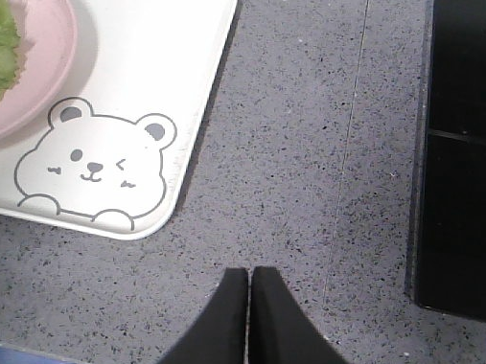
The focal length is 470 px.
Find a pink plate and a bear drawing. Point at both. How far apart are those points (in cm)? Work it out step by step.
Pink plate: at (41, 8), depth: about 41.5 cm
Bear drawing: at (94, 166), depth: about 36.2 cm
Offset across the image: about 15.3 cm
Depth offset = 41.5 - 36.2 = 5.3 cm
Straight-line distance = sqrt(offset across the image^2 + depth offset^2) = sqrt(15.3^2 + 5.3^2) = 16.2 cm
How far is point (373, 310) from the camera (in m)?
0.32
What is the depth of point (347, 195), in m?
0.36
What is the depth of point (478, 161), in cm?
36.9
